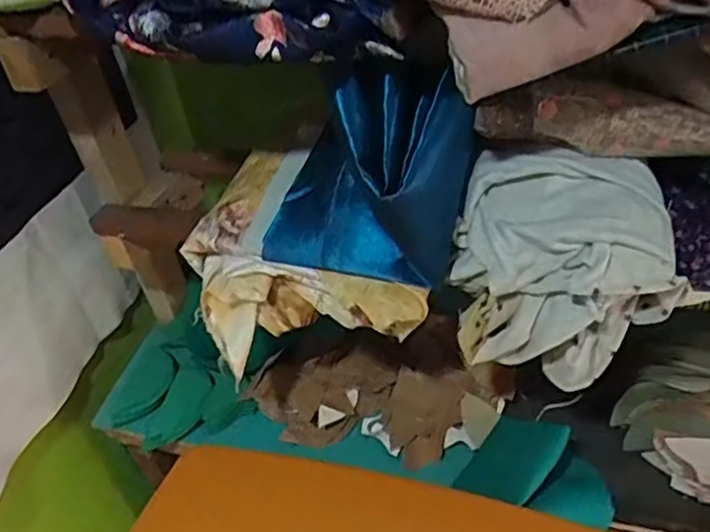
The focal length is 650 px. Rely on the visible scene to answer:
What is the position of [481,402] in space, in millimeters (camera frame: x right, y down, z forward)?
(152, 163, 781)

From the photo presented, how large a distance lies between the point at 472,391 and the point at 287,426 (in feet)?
0.771

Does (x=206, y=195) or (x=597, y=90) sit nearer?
(x=597, y=90)

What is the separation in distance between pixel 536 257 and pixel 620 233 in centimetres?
6.9

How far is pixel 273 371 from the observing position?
85.6cm

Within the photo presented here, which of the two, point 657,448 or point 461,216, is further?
point 657,448

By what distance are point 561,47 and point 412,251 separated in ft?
0.641

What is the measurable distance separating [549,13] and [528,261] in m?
0.202

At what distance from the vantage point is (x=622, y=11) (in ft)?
1.443

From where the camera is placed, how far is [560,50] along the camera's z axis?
46.3 centimetres

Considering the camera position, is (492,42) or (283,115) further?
(283,115)

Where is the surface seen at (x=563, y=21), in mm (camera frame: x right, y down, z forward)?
(145, -171, 453)

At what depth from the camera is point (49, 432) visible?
891 millimetres

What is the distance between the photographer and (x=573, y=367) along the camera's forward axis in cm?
58.6

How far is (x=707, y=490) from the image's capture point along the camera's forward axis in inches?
25.80

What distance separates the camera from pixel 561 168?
1.859 feet

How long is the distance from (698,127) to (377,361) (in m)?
0.468

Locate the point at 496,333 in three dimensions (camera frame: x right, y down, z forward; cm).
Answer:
(13.1, 6.3, 60.3)

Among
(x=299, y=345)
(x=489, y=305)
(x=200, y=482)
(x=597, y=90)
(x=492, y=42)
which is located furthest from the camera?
(x=299, y=345)

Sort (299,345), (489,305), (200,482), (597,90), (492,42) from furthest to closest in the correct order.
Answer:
(299,345)
(200,482)
(489,305)
(597,90)
(492,42)

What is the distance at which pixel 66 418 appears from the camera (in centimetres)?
91.6

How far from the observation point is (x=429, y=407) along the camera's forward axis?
0.805 meters

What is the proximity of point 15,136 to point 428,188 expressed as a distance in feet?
1.679
